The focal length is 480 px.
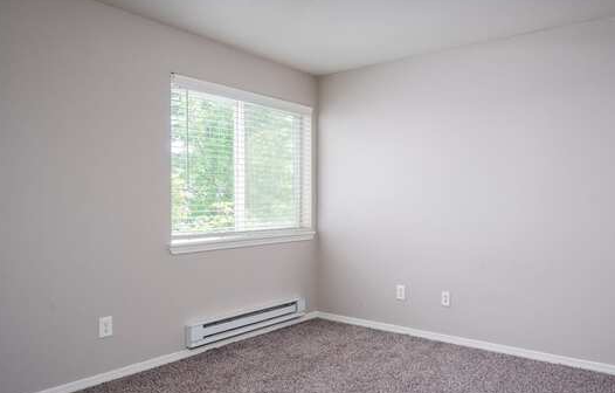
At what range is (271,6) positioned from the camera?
9.81 feet

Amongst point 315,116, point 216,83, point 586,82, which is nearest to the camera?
point 586,82

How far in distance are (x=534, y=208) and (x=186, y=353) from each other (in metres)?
2.68

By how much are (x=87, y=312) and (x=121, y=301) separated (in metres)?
0.22

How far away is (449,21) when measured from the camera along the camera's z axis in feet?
10.3

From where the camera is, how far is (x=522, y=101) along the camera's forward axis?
11.0 feet

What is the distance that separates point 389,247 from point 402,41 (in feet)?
5.49

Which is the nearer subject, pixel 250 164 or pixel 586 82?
pixel 586 82

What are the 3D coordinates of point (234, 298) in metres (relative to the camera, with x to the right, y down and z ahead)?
(-0.58, 0.81, 3.81)

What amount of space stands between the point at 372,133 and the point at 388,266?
117 cm

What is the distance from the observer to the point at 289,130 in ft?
14.4

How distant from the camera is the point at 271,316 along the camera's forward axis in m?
4.05

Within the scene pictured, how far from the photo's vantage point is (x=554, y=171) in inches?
126

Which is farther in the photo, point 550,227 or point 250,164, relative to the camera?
point 250,164

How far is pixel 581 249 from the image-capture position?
309cm

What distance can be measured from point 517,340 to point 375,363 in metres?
1.07

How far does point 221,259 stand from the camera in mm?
3715

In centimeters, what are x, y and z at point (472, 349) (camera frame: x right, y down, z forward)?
(125, 115, 351)

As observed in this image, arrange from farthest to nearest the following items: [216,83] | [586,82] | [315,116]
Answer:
1. [315,116]
2. [216,83]
3. [586,82]

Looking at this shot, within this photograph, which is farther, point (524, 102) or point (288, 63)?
point (288, 63)

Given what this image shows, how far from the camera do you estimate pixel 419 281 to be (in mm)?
3901

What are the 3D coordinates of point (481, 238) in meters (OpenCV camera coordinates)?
(1.32, 0.31, 3.55)

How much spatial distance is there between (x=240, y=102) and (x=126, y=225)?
1370 mm
